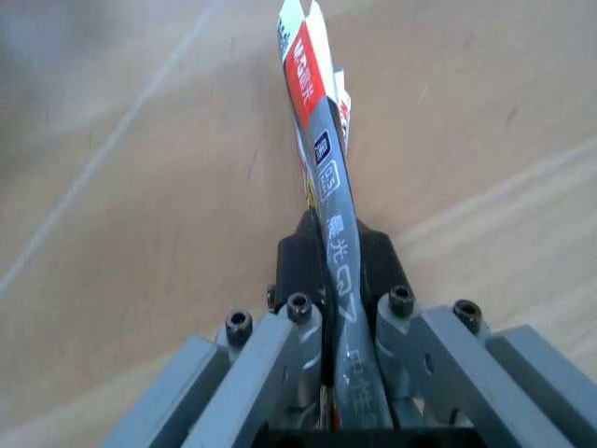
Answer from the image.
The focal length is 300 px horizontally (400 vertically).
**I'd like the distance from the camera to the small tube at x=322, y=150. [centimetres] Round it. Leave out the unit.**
13

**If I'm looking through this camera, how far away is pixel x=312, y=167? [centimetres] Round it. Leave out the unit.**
13

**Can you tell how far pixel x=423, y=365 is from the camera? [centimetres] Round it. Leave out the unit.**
8

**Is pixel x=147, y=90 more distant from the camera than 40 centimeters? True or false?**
False.

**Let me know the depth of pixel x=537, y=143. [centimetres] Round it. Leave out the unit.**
16

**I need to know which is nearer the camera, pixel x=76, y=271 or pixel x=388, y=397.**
pixel x=388, y=397

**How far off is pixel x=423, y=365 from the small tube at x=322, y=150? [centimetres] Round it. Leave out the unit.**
7

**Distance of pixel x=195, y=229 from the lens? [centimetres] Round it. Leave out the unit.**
17

